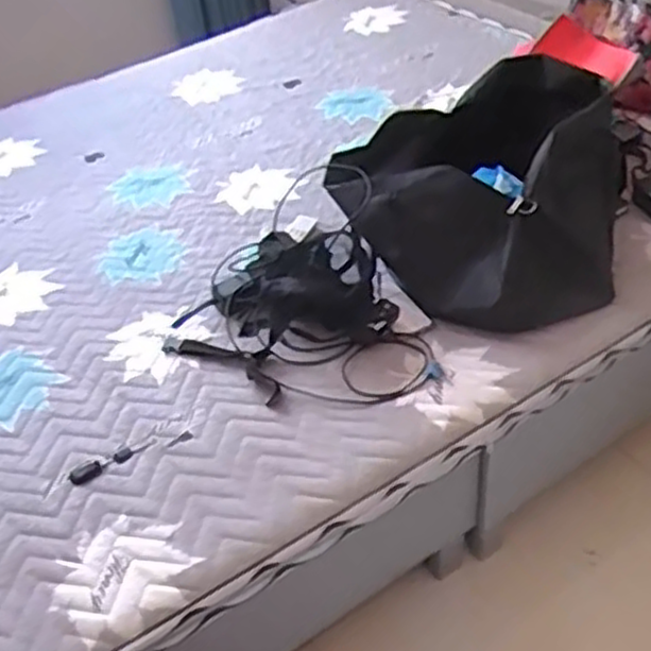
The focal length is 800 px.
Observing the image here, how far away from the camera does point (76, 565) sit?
3.756 ft

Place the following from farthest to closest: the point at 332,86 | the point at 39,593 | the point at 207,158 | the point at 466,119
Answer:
the point at 332,86 → the point at 207,158 → the point at 466,119 → the point at 39,593

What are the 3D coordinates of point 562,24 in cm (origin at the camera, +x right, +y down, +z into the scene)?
(52.1, -66.2, 176.9)

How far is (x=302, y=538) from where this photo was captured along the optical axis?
117.9 centimetres

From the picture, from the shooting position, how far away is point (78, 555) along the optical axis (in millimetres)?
1155

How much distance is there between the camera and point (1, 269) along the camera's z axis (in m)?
1.748

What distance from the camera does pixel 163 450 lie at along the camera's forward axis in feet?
4.305

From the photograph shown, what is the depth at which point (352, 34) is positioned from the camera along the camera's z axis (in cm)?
253.4

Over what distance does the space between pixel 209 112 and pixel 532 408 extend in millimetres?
1371

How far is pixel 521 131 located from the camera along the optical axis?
66.25 inches

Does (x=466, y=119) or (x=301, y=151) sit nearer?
(x=466, y=119)

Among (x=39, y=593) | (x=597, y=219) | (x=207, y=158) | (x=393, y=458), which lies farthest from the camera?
(x=207, y=158)

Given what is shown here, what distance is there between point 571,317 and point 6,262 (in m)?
1.204

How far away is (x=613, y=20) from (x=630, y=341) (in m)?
0.919

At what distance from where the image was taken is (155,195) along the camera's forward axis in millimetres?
1957

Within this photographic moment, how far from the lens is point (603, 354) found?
4.599 ft

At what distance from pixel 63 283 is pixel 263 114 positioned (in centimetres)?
82.9

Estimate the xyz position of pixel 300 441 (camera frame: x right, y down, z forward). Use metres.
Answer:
(-0.042, 0.189, 1.299)

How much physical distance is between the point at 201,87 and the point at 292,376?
1.275 m

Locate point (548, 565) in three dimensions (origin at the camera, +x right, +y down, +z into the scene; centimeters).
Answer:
(45.3, 48.8, 162.0)

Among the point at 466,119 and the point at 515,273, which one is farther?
the point at 466,119

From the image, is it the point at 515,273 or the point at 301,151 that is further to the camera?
the point at 301,151

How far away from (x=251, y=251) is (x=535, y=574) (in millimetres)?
871
